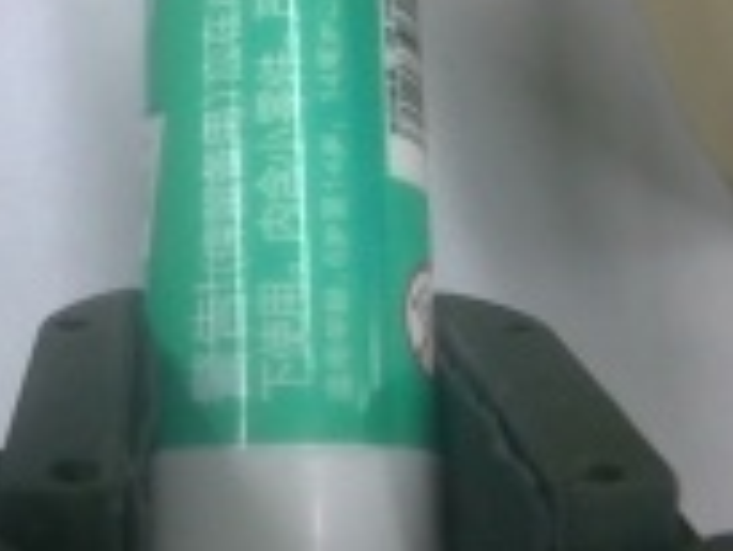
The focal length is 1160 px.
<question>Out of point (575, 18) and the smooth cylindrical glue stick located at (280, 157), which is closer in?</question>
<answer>smooth cylindrical glue stick located at (280, 157)</answer>
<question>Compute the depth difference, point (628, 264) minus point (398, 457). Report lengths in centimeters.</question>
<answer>7.7</answer>
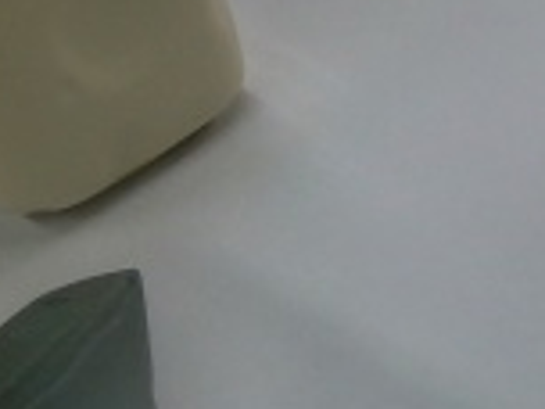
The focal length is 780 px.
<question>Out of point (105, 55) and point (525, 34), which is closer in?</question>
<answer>point (105, 55)</answer>
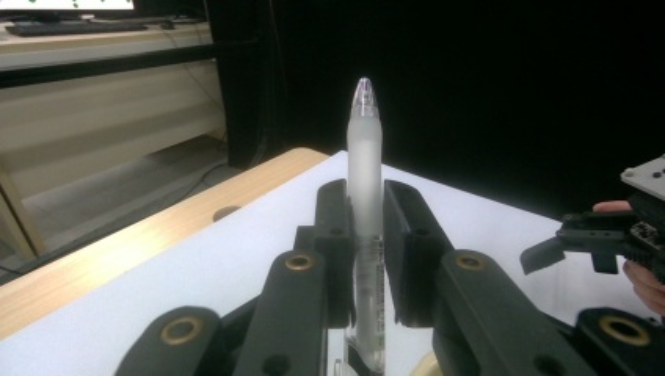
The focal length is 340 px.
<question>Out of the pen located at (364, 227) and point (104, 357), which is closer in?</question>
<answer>pen located at (364, 227)</answer>
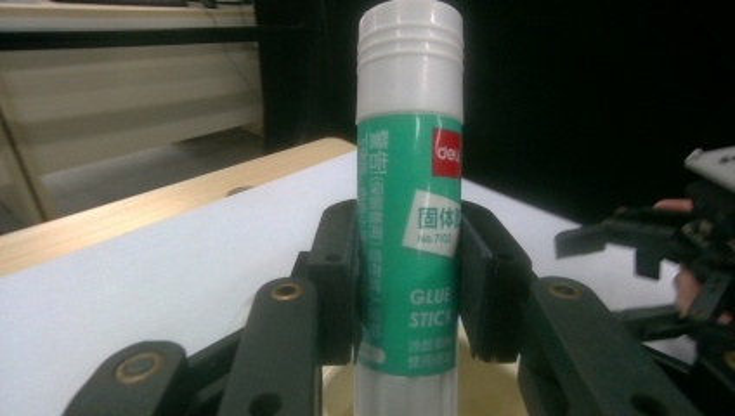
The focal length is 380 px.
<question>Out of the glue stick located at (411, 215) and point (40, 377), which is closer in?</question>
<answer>glue stick located at (411, 215)</answer>
